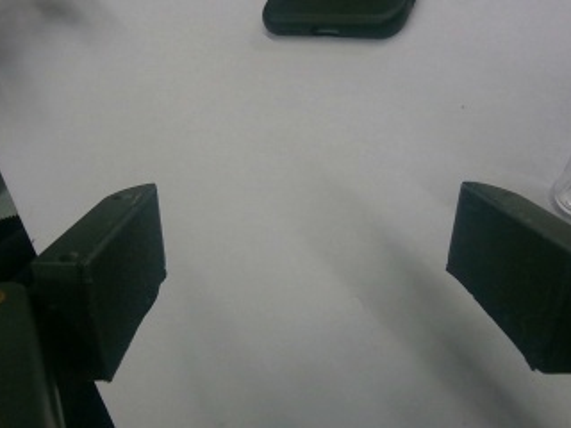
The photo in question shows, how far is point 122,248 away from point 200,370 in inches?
3.49

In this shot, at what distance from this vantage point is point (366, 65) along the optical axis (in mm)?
180

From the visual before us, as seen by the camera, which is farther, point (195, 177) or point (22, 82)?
point (22, 82)

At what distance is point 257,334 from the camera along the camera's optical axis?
14.6 cm

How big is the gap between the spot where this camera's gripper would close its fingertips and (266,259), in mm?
49

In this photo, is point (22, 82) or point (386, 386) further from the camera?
point (22, 82)

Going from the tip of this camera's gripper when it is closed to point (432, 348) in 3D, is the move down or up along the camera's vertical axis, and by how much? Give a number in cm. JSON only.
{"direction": "down", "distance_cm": 3.7}

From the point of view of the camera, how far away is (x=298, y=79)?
0.627 ft

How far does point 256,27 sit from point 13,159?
17.8cm

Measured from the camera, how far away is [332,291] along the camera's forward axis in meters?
0.14

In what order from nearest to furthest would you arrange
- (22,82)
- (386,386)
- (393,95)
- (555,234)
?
1. (555,234)
2. (386,386)
3. (393,95)
4. (22,82)

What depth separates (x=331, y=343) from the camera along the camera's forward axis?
0.14 metres

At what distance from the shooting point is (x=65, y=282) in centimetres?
6.6

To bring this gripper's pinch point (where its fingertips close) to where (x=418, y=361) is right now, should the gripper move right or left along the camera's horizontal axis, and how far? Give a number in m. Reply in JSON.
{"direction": "right", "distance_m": 0.035}

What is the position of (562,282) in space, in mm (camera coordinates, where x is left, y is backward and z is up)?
(-50, -70, -12)

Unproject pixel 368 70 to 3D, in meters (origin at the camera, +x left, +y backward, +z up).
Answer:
(-0.038, -0.179, 0.066)

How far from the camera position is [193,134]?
0.20 meters

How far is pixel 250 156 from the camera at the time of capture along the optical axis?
0.18 metres

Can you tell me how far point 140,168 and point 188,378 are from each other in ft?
0.36

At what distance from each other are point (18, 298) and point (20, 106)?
0.878 ft

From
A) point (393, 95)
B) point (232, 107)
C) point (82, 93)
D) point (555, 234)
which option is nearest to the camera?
point (555, 234)

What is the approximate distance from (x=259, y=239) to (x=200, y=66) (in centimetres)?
11.8

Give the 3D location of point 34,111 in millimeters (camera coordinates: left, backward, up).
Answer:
(172, -262, 71)

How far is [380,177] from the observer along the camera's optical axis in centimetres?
15.5

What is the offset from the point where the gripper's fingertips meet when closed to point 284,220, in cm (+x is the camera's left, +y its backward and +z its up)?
(0.7, -5.0, 0.4)

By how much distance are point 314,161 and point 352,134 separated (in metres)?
0.02
